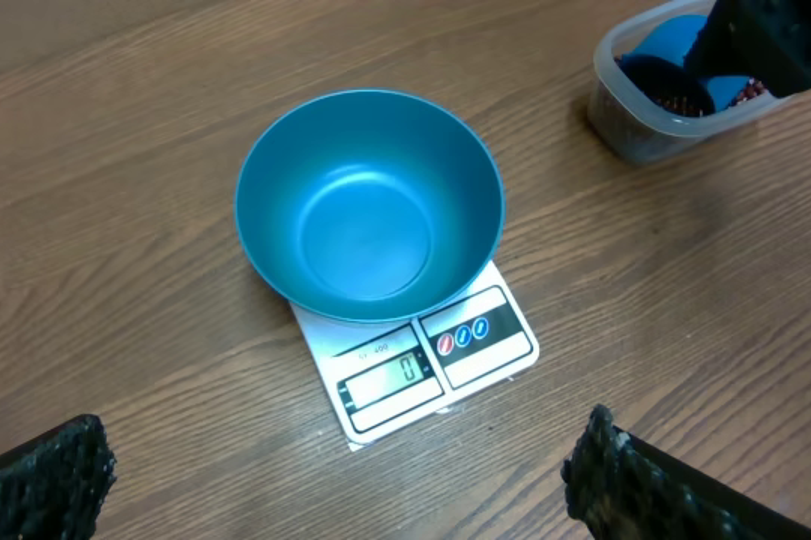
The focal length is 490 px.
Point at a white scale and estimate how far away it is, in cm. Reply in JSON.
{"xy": [401, 368], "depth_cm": 34.3}
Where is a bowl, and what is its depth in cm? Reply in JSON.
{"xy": [368, 204], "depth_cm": 37.2}
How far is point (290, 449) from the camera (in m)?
0.34
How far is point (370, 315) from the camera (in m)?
0.31
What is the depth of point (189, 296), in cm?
38.6
